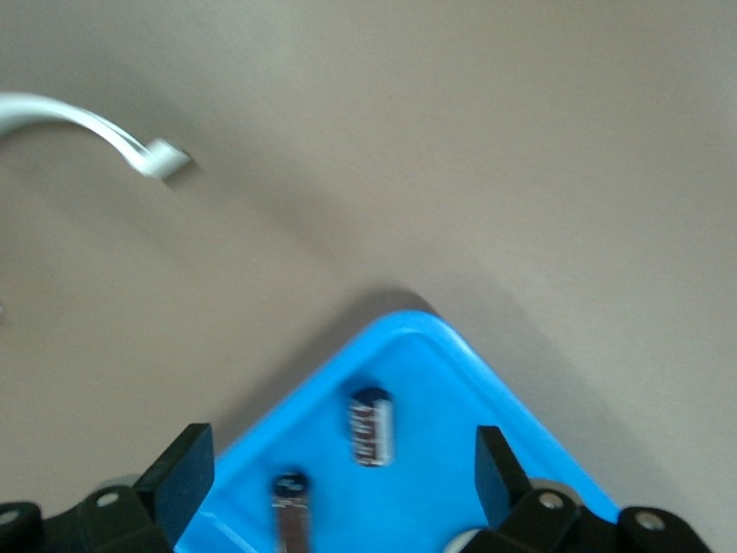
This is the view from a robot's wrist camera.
the white curved strip at (159, 160) range from camera (millimetres): 264
length estimate for the dark cylindrical electrolytic capacitor at (372, 408) (millimetres): 50
width (the dark cylindrical electrolytic capacitor at (372, 408)) (millimetres): 28
